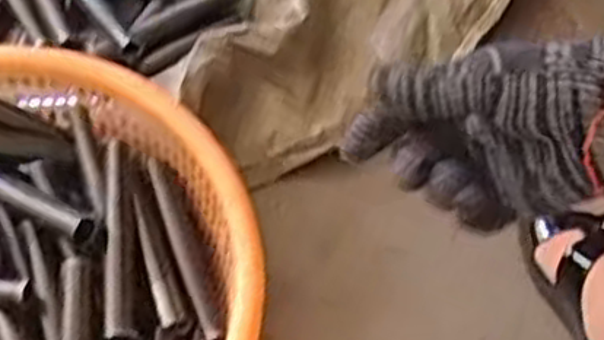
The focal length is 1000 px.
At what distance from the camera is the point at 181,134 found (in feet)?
2.437

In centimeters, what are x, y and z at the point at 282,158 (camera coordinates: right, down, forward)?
(-1.6, -1.0, 83.8)

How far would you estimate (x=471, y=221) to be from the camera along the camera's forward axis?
489mm

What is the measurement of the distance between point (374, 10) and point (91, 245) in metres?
0.337

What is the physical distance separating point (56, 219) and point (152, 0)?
0.875ft

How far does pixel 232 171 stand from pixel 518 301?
0.250 m

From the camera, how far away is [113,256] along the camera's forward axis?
733 mm

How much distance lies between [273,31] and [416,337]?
284mm

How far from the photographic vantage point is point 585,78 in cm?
43.0

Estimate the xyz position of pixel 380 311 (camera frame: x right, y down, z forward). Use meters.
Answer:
(0.062, 0.113, 0.795)

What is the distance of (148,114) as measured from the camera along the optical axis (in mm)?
763

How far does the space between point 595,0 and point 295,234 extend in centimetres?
35.7

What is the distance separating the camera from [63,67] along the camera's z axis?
2.542 ft

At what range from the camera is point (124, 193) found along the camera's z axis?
0.738m

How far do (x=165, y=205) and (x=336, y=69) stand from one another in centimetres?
21.0

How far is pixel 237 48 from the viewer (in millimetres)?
844

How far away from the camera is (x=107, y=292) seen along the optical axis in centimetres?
72.8

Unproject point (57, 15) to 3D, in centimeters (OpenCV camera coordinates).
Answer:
(-21.1, -13.4, 90.3)

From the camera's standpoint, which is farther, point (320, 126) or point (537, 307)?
point (320, 126)

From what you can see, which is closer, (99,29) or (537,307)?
(537,307)
